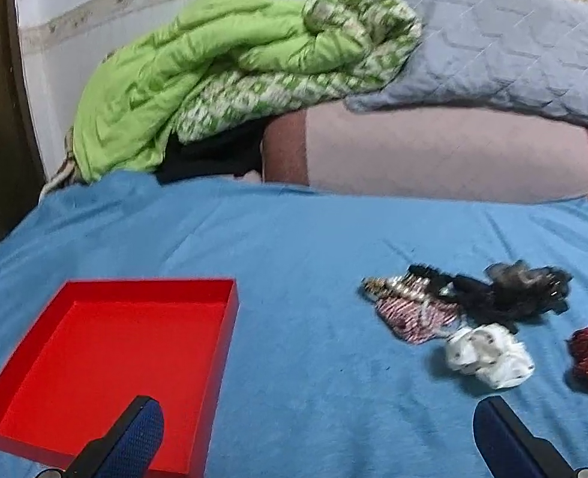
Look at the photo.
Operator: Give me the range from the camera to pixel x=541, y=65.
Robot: approximately 61cm
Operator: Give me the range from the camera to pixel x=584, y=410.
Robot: approximately 23cm
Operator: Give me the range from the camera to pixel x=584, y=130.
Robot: approximately 62cm
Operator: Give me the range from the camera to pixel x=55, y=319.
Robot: approximately 38cm
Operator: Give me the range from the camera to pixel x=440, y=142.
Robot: approximately 67cm
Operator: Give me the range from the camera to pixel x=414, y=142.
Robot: approximately 68cm
